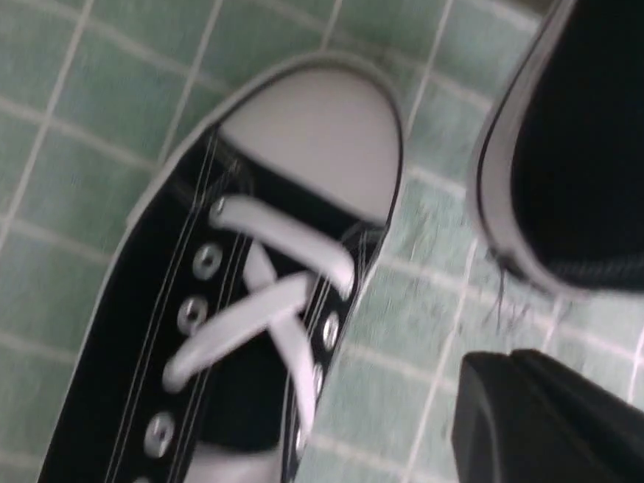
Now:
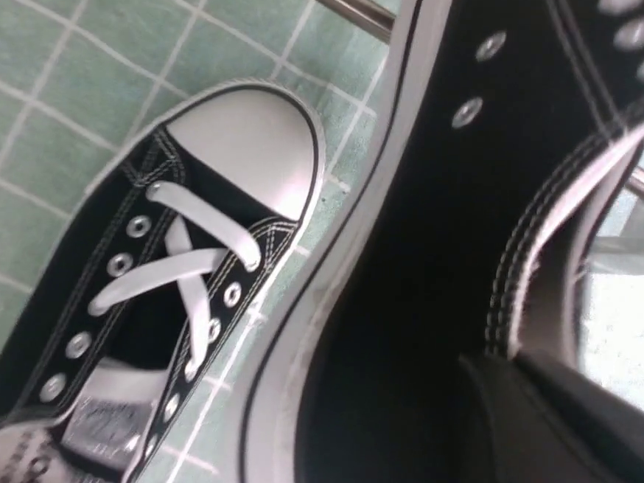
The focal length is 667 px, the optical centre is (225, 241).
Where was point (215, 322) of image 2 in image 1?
[317, 370]
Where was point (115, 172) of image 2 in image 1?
[162, 195]
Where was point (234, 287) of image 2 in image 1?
[331, 322]
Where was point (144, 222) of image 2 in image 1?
[213, 254]
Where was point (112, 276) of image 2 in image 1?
[184, 333]
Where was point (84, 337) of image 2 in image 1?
[163, 422]
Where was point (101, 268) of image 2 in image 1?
[167, 323]
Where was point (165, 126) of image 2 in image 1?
[219, 127]
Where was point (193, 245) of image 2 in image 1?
[277, 275]
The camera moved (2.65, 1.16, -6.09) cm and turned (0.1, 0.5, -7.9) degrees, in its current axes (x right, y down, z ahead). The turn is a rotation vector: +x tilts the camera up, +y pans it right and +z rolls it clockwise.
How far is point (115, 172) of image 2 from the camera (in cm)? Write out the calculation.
Same point in image 1: (162, 195)
Lens distortion: small
With the camera's turn undone = (162, 195) rotated by (-0.1, -0.5, 7.9) degrees = (163, 188)
Parallax in x = 163 - 115 = 48 px
Pixels from centre = 163 - 225 = -62 px
Depth = (focal length · move right - pixels from centre · move ahead) / parallax = (667 · 2.65 - (-62) · (-6.09)) / 48 = (1767.55 - 377.58) / 48 = 1389.97 / 48 = 29.0 cm
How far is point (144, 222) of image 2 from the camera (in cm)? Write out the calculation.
Same point in image 1: (213, 254)
Lens distortion: small
With the camera's turn undone = (213, 254) rotated by (-0.1, -0.5, 7.9) degrees = (205, 253)
Parallax in x = 205 - 144 = 61 px
Pixels from centre = 205 - 225 = -20 px
Depth = (focal length · move right - pixels from centre · move ahead) / parallax = (667 · 2.65 - (-20) · (-6.09)) / 61 = (1767.55 - 121.8) / 61 = 1645.75 / 61 = 27.0 cm
